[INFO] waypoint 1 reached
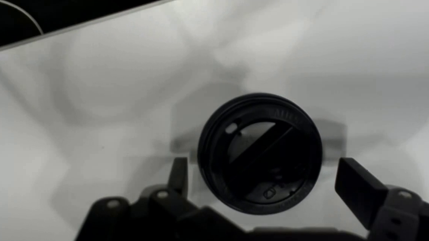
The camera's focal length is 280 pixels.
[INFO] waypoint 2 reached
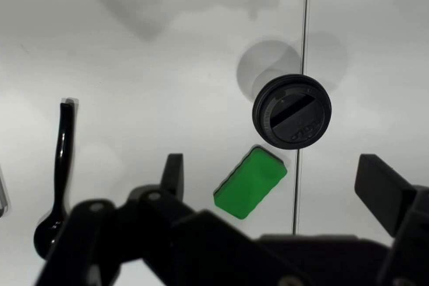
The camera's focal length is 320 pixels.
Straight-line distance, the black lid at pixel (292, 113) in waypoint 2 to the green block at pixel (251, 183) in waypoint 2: 15.8 cm.
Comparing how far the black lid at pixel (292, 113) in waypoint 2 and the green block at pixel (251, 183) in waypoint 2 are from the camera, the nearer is the black lid.
